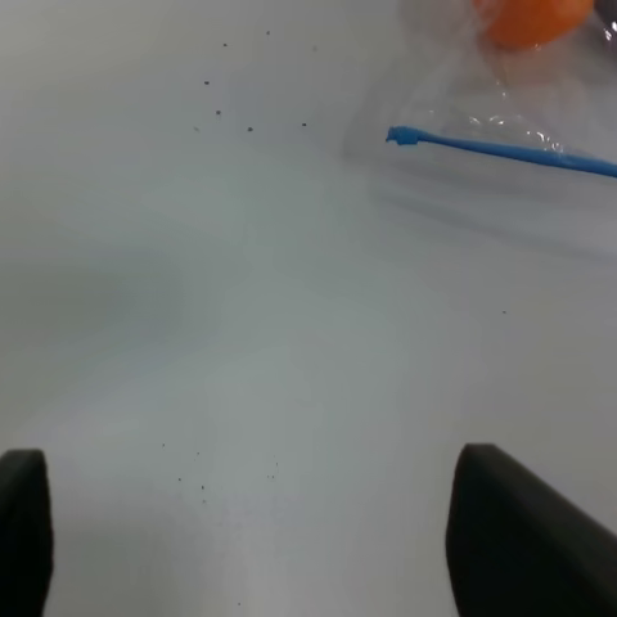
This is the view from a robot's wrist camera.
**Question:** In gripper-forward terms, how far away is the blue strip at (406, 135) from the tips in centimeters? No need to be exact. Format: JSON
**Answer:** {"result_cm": 40}

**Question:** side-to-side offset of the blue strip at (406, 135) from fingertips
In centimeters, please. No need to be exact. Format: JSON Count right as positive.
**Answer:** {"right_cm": 11}

